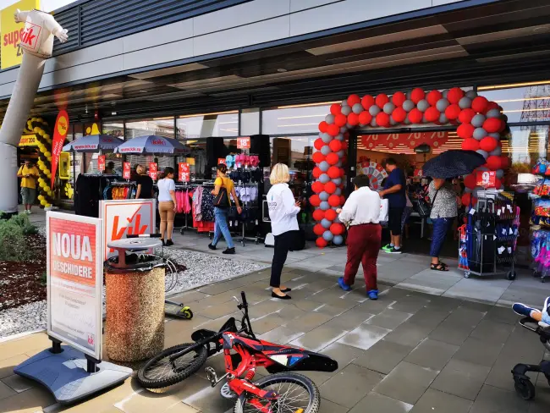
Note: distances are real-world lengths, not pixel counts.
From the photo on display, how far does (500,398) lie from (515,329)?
1689mm

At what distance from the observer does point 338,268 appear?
24.5 ft

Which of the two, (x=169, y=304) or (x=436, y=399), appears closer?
(x=436, y=399)

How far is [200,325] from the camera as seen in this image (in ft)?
15.4

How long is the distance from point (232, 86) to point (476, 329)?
8.35 metres

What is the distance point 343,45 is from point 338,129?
2.17 metres

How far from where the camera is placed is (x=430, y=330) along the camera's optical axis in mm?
4641

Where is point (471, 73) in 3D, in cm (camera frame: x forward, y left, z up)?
(801, -376, 255)

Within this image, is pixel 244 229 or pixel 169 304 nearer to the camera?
pixel 169 304

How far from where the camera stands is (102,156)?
1362 cm

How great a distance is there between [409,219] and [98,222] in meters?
9.34

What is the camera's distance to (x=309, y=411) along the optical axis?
8.83 ft

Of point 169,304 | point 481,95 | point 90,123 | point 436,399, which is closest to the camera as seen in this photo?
point 436,399

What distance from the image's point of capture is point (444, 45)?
23.2 ft

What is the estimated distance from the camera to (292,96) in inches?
413

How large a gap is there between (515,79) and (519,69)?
0.60 feet

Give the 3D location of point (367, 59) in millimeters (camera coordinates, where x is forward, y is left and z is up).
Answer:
(8070, -1786, 2829)

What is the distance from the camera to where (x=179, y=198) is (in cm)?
1123

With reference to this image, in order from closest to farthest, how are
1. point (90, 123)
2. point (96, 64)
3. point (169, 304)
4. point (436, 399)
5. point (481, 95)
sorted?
1. point (436, 399)
2. point (169, 304)
3. point (481, 95)
4. point (96, 64)
5. point (90, 123)

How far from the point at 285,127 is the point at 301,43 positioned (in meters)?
3.90

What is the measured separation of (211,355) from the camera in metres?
3.64

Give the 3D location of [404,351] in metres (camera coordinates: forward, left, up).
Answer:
(4.09, -1.27, -1.42)

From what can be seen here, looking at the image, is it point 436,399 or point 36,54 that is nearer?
point 436,399
